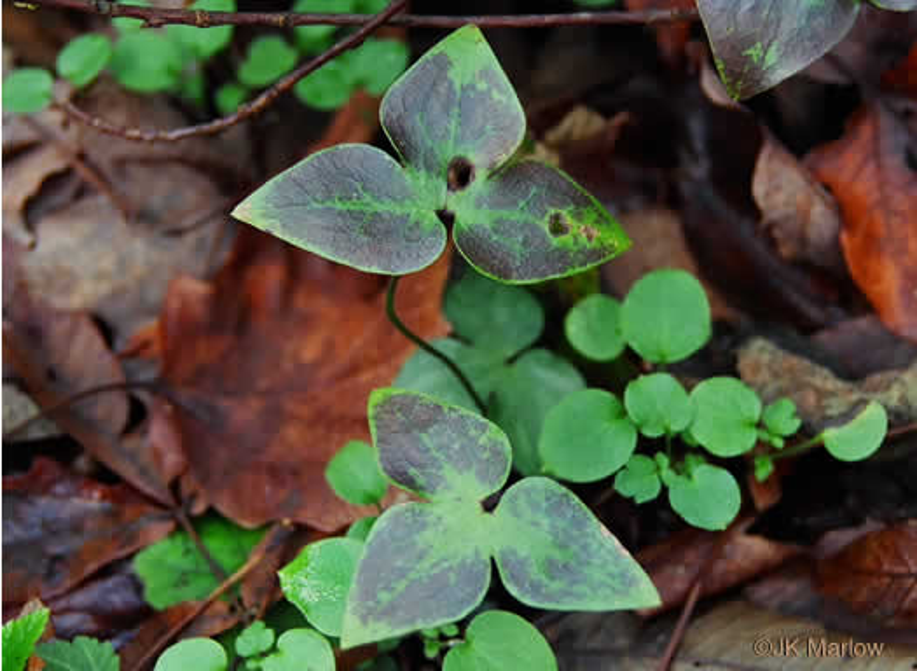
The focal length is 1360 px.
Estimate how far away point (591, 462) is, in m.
0.221
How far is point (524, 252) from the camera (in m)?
0.206
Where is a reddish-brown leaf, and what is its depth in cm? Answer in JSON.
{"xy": [282, 374], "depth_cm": 26.9}
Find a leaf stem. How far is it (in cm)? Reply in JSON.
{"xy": [428, 346], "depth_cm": 23.7}
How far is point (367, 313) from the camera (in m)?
0.268
